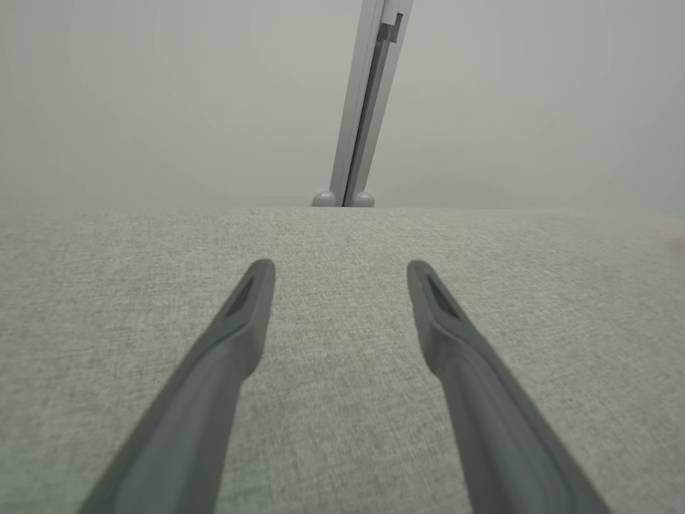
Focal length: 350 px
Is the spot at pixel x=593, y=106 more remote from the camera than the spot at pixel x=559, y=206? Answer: No.
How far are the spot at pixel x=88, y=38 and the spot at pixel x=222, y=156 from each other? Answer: Approx. 19.4 cm.
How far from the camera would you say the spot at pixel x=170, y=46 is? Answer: Approx. 40.3 cm.
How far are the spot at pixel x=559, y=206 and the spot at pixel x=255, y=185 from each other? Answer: Approx. 66.7 cm.
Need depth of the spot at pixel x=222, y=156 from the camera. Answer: Approx. 49.7 cm.
